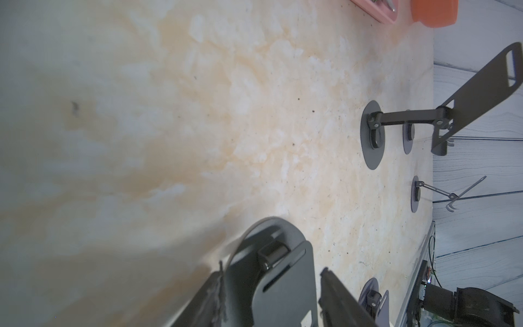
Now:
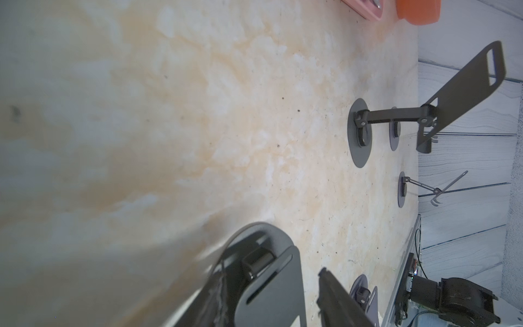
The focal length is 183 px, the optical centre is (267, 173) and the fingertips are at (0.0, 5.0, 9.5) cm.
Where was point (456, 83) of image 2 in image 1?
[473, 85]
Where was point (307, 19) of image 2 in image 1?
[323, 24]
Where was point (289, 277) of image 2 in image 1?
[302, 271]
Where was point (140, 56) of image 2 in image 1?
[174, 59]
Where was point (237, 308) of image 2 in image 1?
[255, 295]
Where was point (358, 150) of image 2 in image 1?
[371, 152]
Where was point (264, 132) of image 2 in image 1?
[280, 131]
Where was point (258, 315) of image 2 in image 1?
[272, 304]
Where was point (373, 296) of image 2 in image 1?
[384, 300]
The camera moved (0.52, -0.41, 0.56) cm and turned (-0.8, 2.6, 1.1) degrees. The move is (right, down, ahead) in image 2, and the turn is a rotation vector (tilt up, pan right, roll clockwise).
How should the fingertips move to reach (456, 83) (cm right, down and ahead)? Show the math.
Match in image 1: (473, 85)
Lens distortion: small
Without the rotation = (473, 85) rotated by (0.8, -2.6, -1.1) degrees = (455, 82)
Shift in x = 455 - 456 = -1 px, too small to triangulate
Depth ≈ 17.5 cm
Right of the camera ≈ 18.0 cm
Down from the camera ≈ -8.1 cm
From the fingertips = (right, down, depth) - fingertips = (18.0, -8.1, 17.5) - (0.0, 5.0, 9.5) = (18.0, -13.1, 8.0) cm
Would the fingertips close on that exact spot? no
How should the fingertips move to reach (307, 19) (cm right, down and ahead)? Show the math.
Match in image 1: (323, 24)
Lens distortion: small
Without the rotation = (323, 24) rotated by (0.8, -2.6, -1.1) degrees = (312, 21)
Shift in x = 312 - 307 = 5 px, too small to triangulate
Depth ≈ 15.5 cm
Right of the camera ≈ 3.3 cm
Down from the camera ≈ -12.2 cm
From the fingertips = (right, down, depth) - fingertips = (3.3, -12.2, 15.5) - (0.0, 5.0, 9.5) = (3.3, -17.2, 6.0) cm
Would the fingertips close on that exact spot? no
